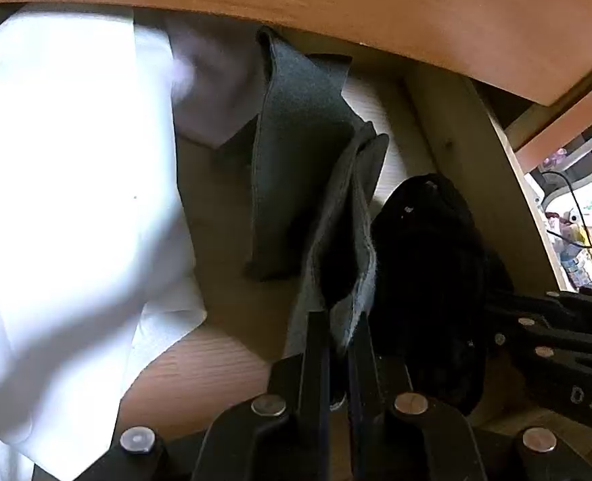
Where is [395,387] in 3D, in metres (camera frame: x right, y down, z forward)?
(0.022, 0.033, 0.087)

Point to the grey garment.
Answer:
[304,150]

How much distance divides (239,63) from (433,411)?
0.199 metres

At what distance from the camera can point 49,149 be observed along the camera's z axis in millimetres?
115

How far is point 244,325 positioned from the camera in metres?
0.195

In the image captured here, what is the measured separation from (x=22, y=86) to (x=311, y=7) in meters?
0.108

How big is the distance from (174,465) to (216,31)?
8.06 inches

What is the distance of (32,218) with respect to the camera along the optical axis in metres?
0.106

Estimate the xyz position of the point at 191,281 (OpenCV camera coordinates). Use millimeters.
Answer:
(-47, 19, 184)

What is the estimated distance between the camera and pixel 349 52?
0.288 m

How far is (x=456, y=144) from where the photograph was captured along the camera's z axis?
277 millimetres

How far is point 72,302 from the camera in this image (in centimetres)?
11.4

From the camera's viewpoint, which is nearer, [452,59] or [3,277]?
[3,277]

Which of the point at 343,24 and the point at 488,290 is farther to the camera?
the point at 488,290

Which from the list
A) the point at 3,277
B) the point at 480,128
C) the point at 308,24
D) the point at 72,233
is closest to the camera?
the point at 3,277

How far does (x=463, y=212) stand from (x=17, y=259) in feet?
0.596

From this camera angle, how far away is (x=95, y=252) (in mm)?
125

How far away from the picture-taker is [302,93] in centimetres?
16.9
